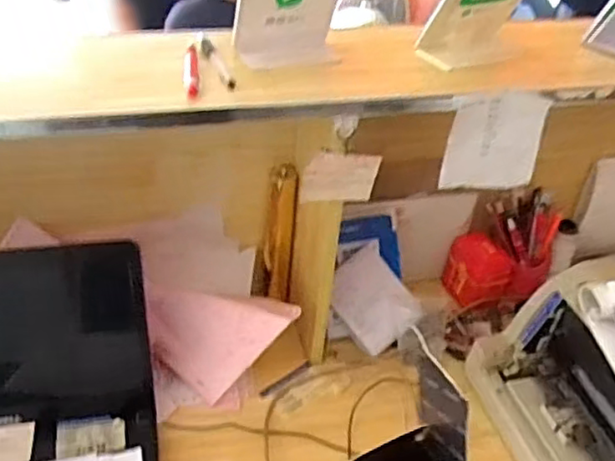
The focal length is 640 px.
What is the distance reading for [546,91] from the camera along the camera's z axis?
69.6 centimetres

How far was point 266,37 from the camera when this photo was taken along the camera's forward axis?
27.05 inches

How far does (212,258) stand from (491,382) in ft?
1.32

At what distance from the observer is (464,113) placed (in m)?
0.67

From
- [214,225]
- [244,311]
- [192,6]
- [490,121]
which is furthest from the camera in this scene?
[192,6]

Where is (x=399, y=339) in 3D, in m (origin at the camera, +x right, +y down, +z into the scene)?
(0.123, 0.146, 0.864)

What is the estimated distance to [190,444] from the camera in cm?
73.6

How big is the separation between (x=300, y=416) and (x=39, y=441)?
0.30 m

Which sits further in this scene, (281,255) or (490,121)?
(281,255)

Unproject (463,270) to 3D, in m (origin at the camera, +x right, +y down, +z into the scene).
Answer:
(0.229, 0.059, 0.954)

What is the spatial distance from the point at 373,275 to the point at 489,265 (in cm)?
18.2

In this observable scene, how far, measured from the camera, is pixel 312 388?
0.83m

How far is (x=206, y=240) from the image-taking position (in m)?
0.88

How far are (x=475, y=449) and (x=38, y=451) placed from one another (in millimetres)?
509

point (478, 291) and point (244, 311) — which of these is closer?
point (244, 311)

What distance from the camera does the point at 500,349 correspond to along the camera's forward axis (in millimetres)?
830

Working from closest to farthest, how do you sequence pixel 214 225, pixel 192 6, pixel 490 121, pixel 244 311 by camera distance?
pixel 490 121 < pixel 244 311 < pixel 214 225 < pixel 192 6

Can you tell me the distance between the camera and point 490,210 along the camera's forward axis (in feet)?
3.14

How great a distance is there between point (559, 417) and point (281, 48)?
1.755 ft

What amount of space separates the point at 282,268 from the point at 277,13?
0.37 metres

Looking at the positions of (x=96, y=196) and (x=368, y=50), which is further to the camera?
(x=96, y=196)

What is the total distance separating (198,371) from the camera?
2.596 feet

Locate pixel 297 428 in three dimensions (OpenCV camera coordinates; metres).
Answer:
(-0.012, 0.240, 0.774)
